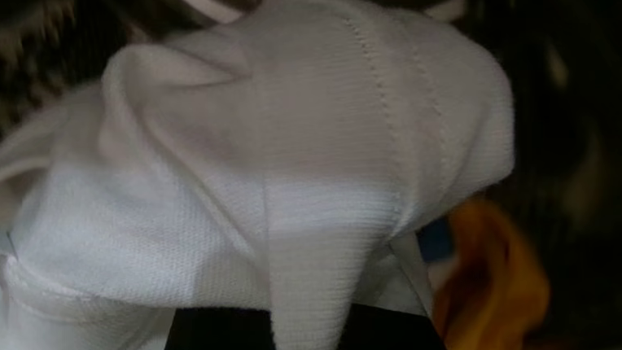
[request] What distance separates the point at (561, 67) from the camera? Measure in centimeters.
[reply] Roughly 40.6cm
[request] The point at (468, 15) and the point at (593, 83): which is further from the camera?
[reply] The point at (468, 15)
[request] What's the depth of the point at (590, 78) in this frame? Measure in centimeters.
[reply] Roughly 36.6cm
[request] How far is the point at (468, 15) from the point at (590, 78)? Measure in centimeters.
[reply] Roughly 18.8cm
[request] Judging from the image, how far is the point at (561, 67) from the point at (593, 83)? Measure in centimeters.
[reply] Roughly 5.0cm
